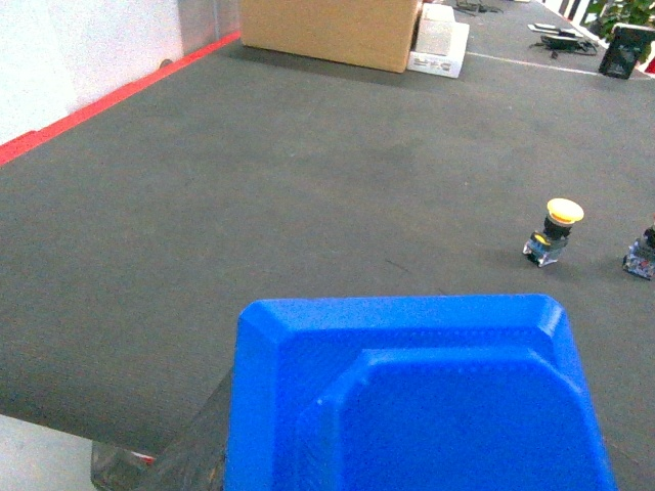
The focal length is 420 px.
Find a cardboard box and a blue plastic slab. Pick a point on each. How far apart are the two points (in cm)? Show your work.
Cardboard box: pixel (381, 30), depth ~ 103.2 cm
Blue plastic slab: pixel (417, 393), depth ~ 5.9 cm
Gap in the image plane ~ 59.4 cm
Depth gap = 103.2 - 5.9 = 97.3 cm
Distance = sqrt(gap in the image plane**2 + depth gap**2) = sqrt(59.4**2 + 97.3**2) = 114.0 cm
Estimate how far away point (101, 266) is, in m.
0.447
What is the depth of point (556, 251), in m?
0.500
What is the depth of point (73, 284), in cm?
42.4
